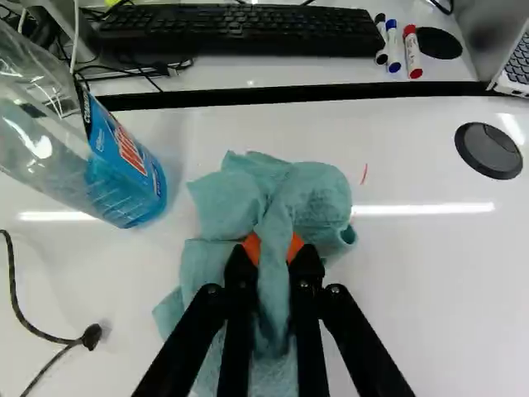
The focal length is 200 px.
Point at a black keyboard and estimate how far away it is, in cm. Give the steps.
Pixel: (188, 29)
Endpoints: (98, 27), (378, 31)
Span in the image = √((378 − 98)² + (31 − 27)²) = 280 px
Physical span ≈ 42.7 cm
Depth = focal length × physical span ÷ span in the image = 200 × 42.7 ÷ 280 = 30.5 cm
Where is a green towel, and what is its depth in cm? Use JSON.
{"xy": [265, 194], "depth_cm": 16.0}
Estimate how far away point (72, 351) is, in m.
0.175
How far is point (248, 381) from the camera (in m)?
0.082
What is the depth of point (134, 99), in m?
0.287
